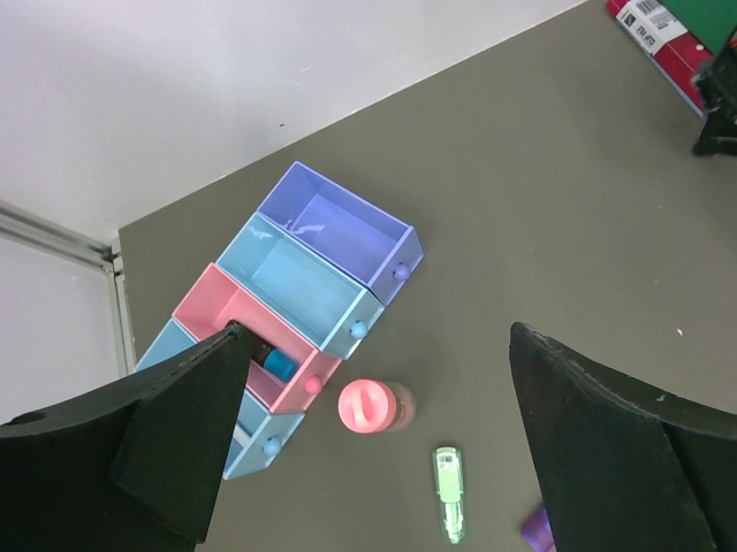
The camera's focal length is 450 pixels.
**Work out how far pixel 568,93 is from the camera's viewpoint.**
20.5in

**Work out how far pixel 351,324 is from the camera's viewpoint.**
17.9in

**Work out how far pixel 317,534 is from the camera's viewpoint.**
17.9in

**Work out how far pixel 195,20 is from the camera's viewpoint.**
16.7in

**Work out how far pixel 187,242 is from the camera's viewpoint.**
24.0in

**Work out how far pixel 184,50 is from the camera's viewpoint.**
17.6in

